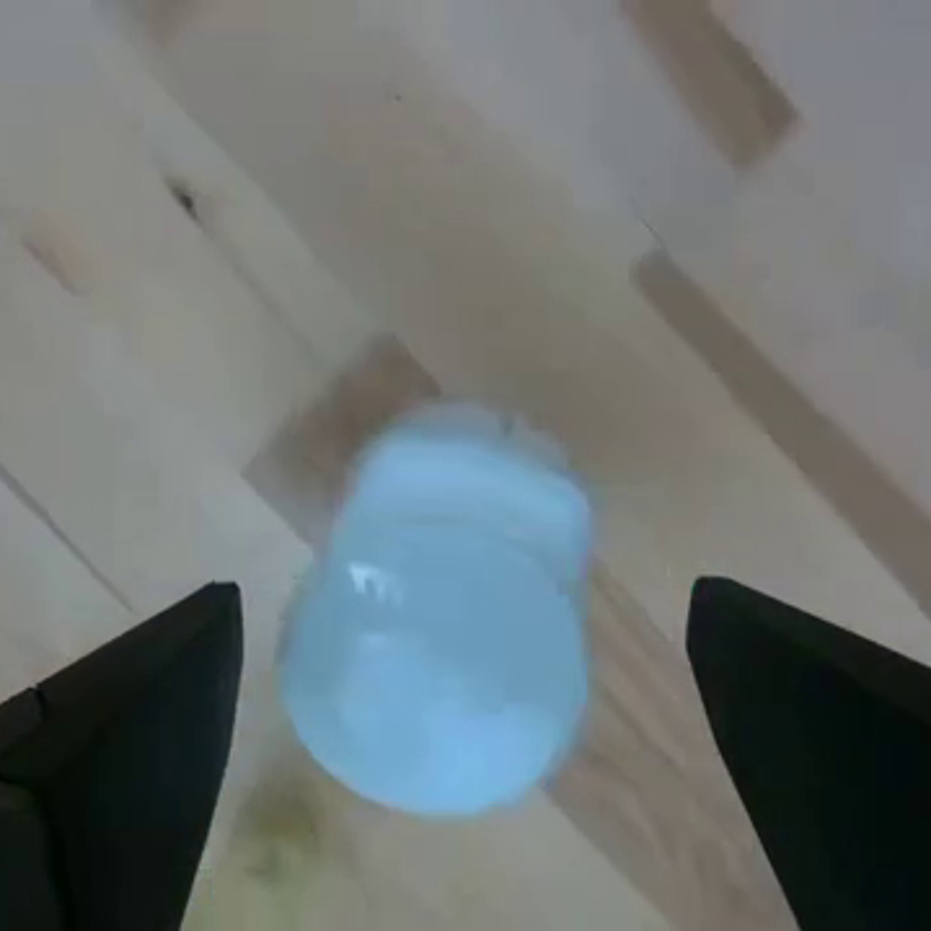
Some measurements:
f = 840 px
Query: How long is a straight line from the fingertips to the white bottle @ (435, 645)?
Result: The straight-line distance between the gripper tips and the white bottle @ (435, 645) is 0.8 centimetres.
